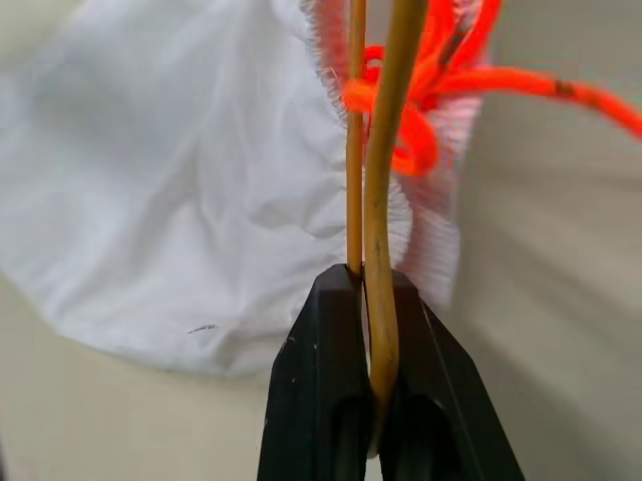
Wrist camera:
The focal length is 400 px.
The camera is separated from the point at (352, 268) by 8.3 centimeters.
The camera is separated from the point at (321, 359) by 6.3 centimeters.
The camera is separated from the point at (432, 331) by 6.7 centimeters.
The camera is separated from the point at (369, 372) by 6.6 centimeters.
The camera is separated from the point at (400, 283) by 7.4 centimeters.
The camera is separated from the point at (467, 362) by 6.4 centimeters.
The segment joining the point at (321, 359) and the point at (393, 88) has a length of 4.2 centimeters.
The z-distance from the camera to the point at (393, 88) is 5.3 centimeters.
